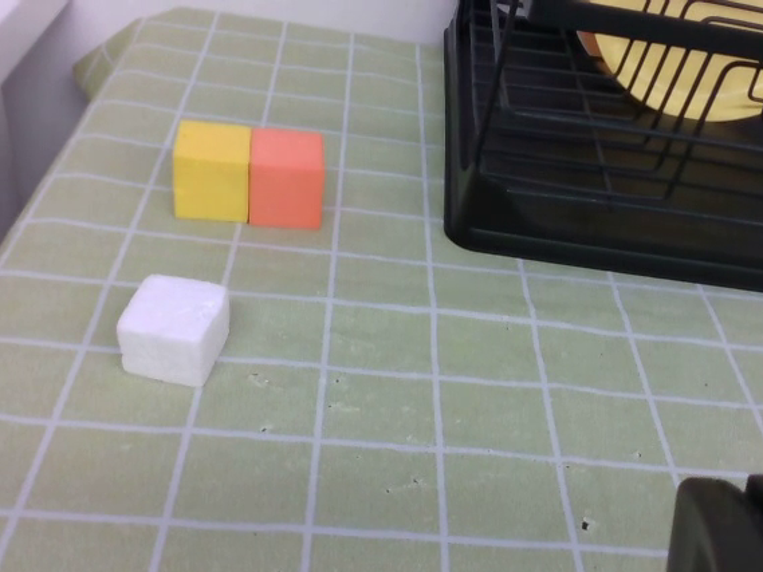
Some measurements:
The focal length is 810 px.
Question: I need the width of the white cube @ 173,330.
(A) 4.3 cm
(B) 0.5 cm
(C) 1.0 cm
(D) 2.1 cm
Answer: A

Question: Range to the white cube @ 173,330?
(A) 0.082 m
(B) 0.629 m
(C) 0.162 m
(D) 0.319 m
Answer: D

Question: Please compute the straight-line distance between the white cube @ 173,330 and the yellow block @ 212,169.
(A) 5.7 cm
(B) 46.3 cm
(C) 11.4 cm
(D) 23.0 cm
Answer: C

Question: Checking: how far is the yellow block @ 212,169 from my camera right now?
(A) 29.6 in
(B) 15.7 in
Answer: B

